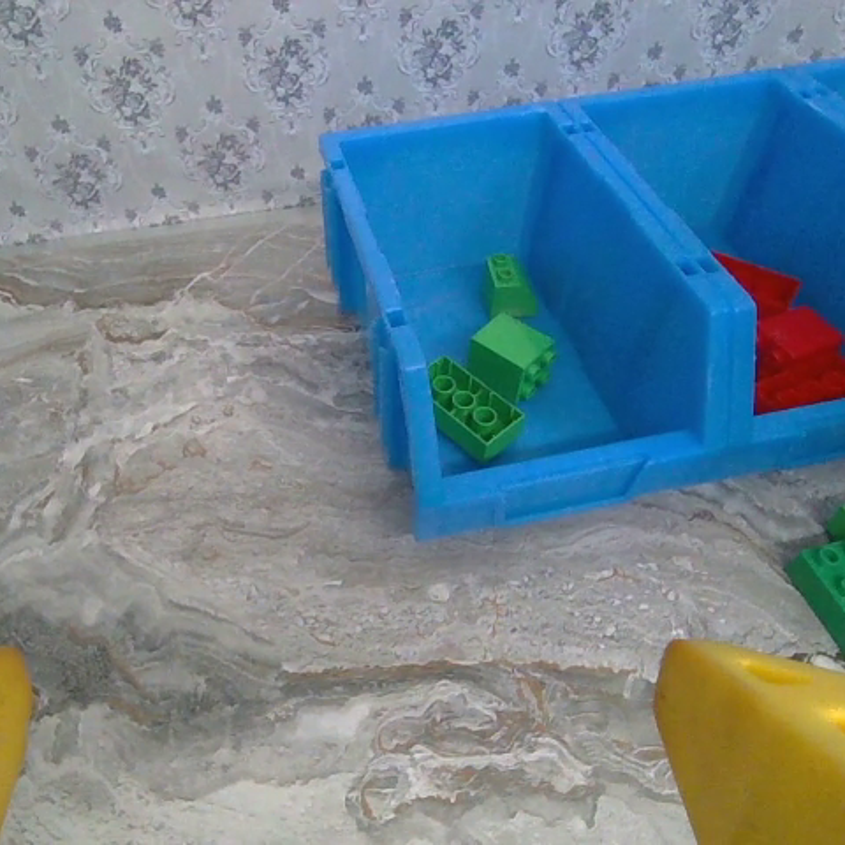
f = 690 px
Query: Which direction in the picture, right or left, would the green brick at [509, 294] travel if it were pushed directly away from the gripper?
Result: right
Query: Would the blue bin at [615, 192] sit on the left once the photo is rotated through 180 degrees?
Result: yes
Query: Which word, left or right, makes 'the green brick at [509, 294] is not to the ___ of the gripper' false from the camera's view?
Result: right
